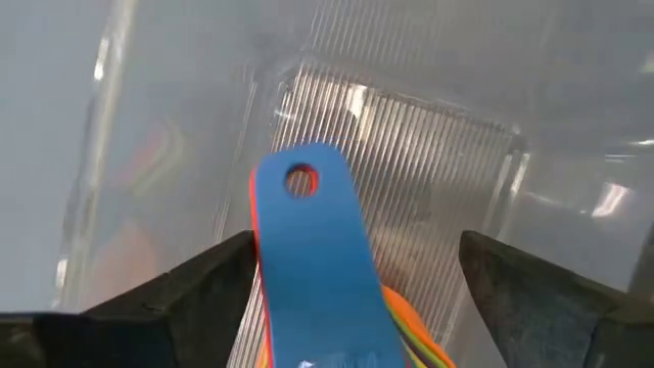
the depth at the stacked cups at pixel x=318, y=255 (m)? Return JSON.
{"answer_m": 0.095}
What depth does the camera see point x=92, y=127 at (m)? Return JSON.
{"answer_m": 0.152}
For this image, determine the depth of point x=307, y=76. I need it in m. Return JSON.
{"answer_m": 0.153}
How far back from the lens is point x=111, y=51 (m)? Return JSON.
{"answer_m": 0.148}
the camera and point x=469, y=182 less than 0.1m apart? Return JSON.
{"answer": false}
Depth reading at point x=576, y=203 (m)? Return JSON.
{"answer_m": 0.167}
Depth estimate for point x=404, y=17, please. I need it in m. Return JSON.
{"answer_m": 0.151}
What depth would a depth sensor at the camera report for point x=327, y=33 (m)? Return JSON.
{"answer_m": 0.151}
